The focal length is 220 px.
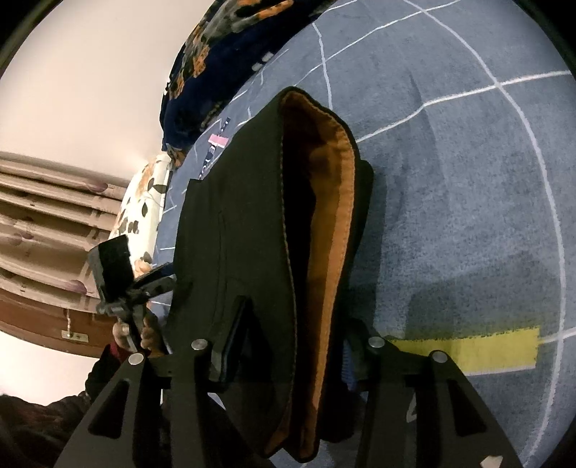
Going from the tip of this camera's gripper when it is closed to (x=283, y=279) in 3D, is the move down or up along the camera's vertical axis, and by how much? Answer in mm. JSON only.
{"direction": "up", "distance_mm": 21}

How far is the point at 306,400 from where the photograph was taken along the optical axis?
0.09 metres

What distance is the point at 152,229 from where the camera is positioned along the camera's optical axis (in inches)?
25.56

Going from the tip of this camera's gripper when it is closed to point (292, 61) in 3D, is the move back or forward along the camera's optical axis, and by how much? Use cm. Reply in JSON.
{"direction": "forward", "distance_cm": 8.8}

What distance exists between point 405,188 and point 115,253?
377 mm

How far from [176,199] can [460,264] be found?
0.57 metres

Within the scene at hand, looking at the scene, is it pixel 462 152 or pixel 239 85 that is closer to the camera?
pixel 462 152

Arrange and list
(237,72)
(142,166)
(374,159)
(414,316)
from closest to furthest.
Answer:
(414,316)
(374,159)
(237,72)
(142,166)

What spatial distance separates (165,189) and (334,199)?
0.76 meters

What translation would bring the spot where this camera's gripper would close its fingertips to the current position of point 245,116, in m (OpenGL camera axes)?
(-0.059, 0.219, -0.148)

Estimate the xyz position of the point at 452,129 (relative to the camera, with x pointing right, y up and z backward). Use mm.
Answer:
(87, 60, -79)

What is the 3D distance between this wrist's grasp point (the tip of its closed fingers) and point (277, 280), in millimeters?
41

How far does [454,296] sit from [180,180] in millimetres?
580

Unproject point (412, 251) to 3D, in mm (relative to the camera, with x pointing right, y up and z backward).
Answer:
(60, -4, -93)

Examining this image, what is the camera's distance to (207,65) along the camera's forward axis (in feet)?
0.95

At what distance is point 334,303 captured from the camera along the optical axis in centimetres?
8.7

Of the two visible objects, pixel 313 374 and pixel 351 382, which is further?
pixel 313 374

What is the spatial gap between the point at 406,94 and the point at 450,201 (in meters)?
0.08

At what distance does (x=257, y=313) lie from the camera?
10.5 cm

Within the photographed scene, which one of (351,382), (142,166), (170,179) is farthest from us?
(142,166)

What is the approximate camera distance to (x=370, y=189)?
11.6 cm

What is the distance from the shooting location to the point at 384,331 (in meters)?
0.10

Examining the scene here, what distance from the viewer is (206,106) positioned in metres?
0.38

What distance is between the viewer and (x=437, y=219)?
0.09m

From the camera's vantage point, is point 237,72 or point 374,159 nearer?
point 374,159

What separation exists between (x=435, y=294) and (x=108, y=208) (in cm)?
125.7

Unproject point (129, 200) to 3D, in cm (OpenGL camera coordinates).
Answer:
(-67.7, 18.6, -76.6)
